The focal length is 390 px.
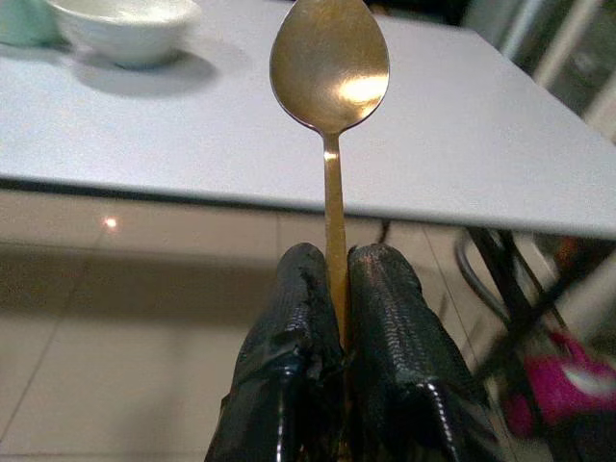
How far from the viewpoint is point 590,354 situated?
87.6cm

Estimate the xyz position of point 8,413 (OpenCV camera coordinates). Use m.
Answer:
(-0.608, 0.376, 0.785)

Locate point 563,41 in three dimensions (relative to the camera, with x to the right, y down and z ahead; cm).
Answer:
(74.9, -54.7, 113.4)

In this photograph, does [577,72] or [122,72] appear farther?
[577,72]

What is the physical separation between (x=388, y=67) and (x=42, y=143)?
0.31m

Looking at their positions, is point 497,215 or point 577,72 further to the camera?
point 577,72

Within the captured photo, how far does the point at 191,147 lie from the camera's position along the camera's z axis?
341mm

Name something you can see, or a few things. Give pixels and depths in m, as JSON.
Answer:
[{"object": "gold spoon", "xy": [329, 63], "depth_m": 0.126}]

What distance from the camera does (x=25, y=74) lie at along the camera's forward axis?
400 mm

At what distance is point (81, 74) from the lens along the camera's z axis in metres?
0.42

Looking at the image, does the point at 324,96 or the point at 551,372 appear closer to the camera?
the point at 324,96

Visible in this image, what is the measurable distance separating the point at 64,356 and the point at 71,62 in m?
0.71

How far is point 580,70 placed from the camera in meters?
1.07

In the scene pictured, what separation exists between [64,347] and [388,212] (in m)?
0.89

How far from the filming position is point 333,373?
0.06m

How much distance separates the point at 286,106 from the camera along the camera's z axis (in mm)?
126

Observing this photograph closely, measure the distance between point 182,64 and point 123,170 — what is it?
225mm

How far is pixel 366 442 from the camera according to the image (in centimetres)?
6.3
